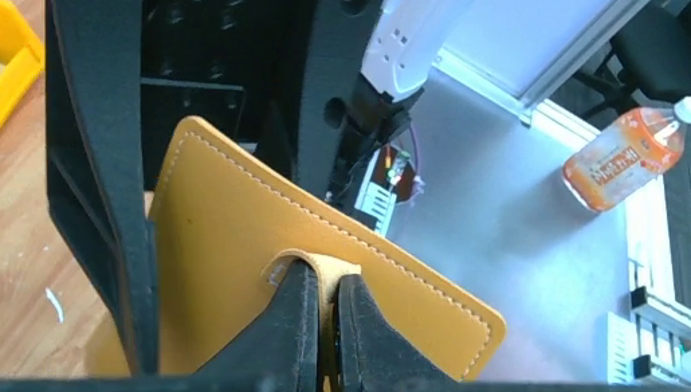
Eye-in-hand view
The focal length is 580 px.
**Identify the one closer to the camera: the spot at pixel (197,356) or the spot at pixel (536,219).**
spot at pixel (197,356)

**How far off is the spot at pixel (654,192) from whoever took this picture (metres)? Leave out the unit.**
0.99

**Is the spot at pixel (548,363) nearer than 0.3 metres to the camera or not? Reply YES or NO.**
NO

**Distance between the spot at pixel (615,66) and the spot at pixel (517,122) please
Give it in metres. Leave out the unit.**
1.97

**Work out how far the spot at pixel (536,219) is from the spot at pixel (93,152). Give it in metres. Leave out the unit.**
0.76

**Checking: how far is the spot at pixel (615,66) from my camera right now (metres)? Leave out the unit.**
2.60

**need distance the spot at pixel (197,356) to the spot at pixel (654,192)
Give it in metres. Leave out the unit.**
1.01

